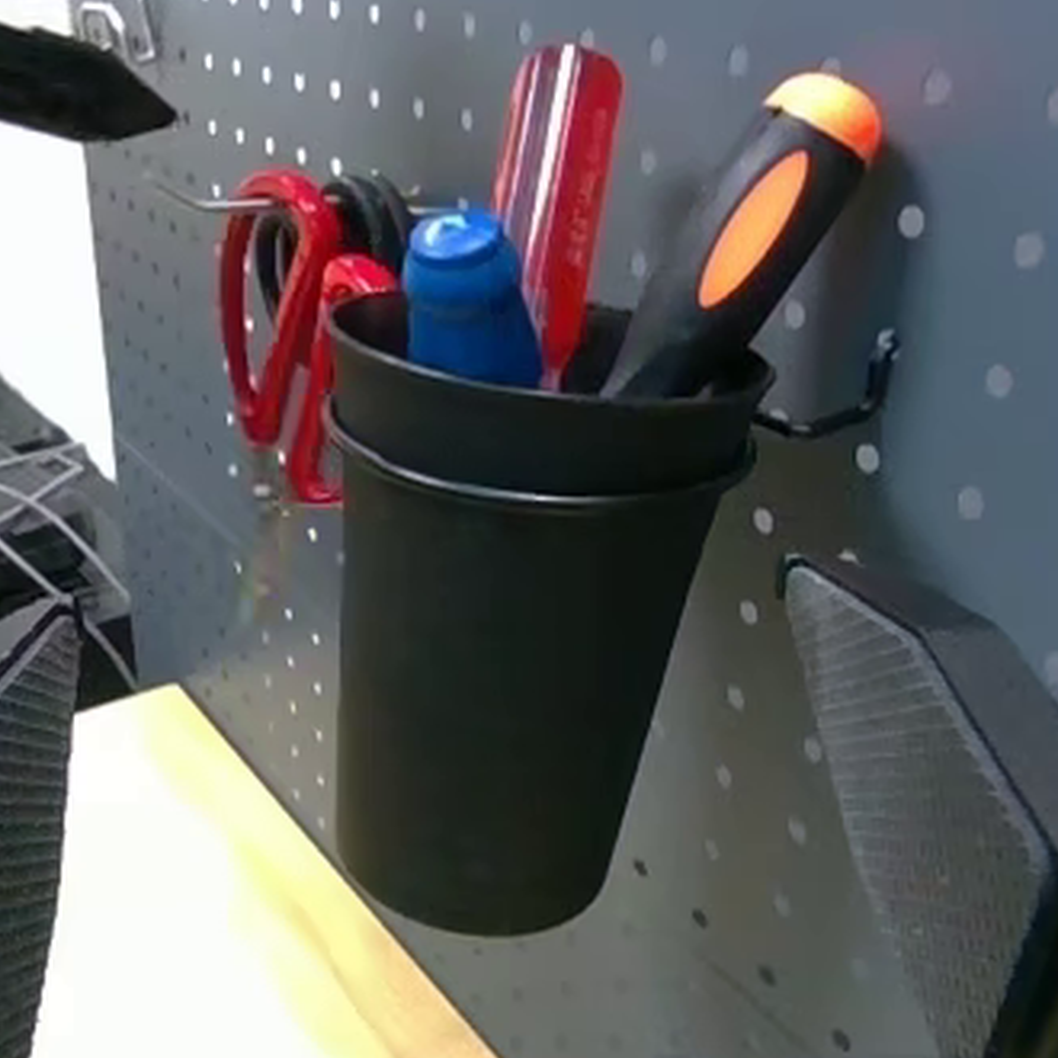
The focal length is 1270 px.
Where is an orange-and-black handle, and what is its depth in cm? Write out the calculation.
Pixel: (755, 226)
Endpoints: (691, 213), (790, 280)
Size in pixels = √((790 - 691)² + (280 - 213)²) = 120 px
Real size ≈ 2.0 cm
Distance from the camera = focal length · real size / size in pixels = 1270 · 2.0 / 120 = 21.2 cm
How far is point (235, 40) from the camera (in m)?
0.415
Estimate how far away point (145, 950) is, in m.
0.485
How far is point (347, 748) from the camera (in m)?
0.242
